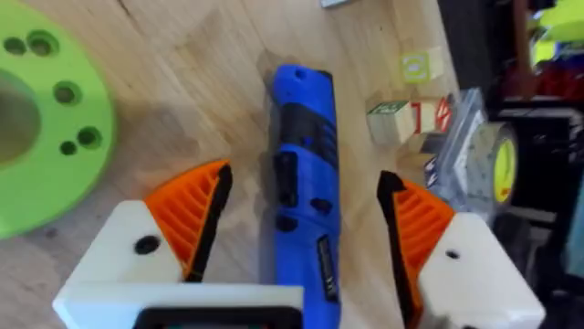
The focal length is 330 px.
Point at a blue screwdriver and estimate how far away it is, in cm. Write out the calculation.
Position in the image: (301, 155)
Endpoints: (275, 196), (338, 196)
Size in the image = 338 - 275 = 63 px
True size ≈ 4.2 cm
Depth = focal length * true size / size in the image = 330 * 4.2 / 63 = 22.0 cm
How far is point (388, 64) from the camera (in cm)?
32.3
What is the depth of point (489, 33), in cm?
296.2
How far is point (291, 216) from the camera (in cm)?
21.0
